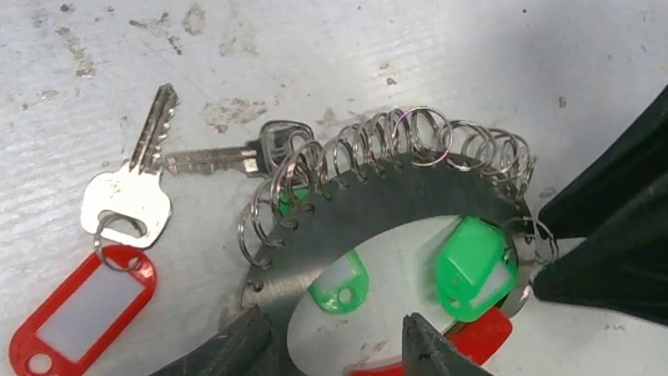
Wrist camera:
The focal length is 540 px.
Operator: If a plan requires the red-tagged key seen at (90, 309) to be right of the gripper in the camera view, is that requirement met? Answer in JSON.
Robot: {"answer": "no"}
Operator: Which would survive longer if the image were gradually cropped from the left: the green-tagged key seen at (476, 272) or the red-tagged key seen at (90, 309)? Answer in JSON.
Robot: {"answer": "the green-tagged key"}
Operator: Explaining to a person looking back at the camera: is the green tag seen at (340, 285) on their right or left relative to the green-tagged key seen at (476, 272)? Answer in JSON.
Robot: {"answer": "right"}
